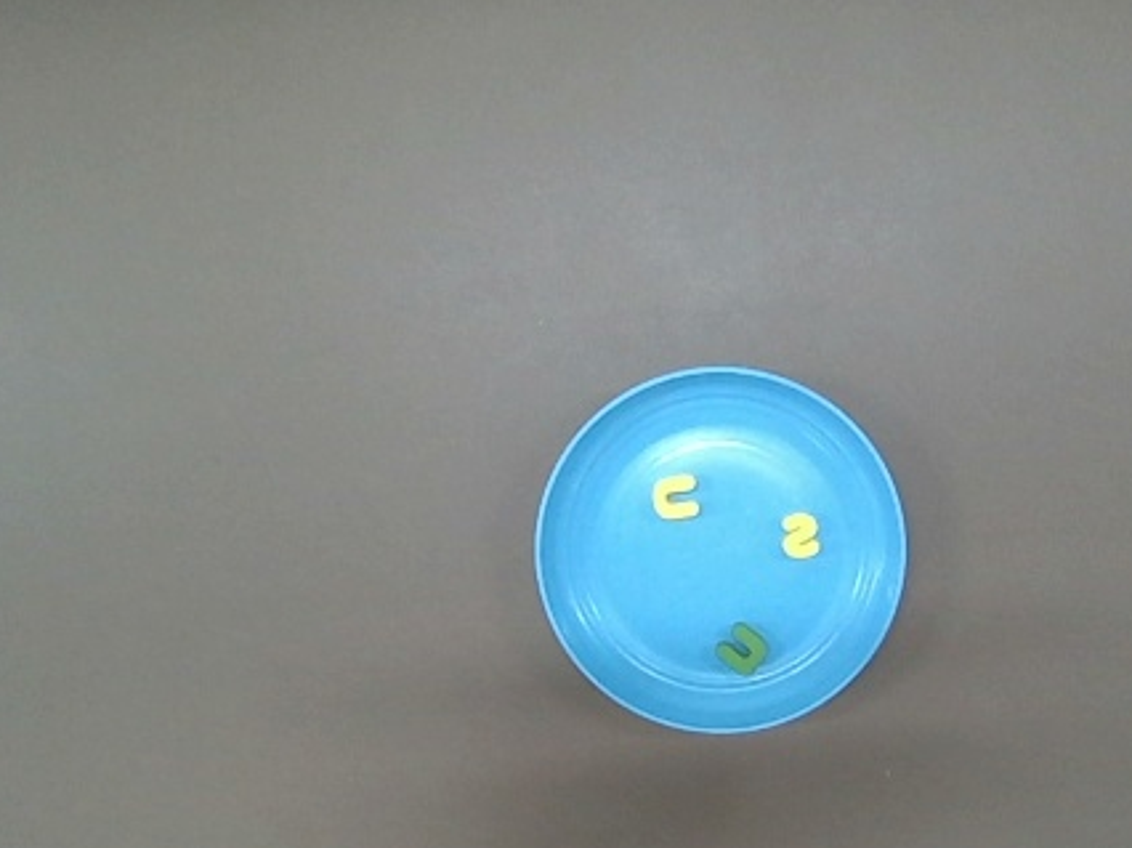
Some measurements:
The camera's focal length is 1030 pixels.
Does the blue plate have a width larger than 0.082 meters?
yes
